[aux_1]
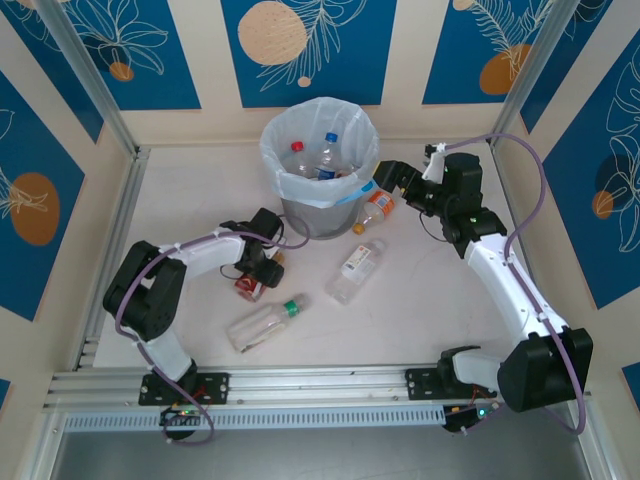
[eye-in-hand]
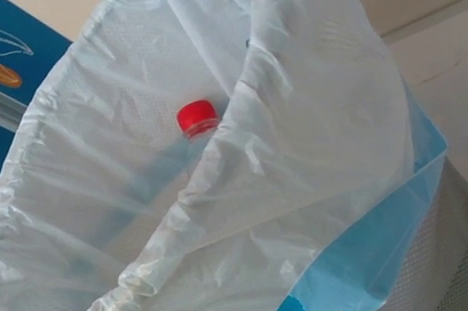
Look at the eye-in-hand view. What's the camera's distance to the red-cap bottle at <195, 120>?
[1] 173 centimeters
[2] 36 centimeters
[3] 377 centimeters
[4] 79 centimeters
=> [2] 36 centimeters
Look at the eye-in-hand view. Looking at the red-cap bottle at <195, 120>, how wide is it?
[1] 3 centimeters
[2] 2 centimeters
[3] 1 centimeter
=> [1] 3 centimeters
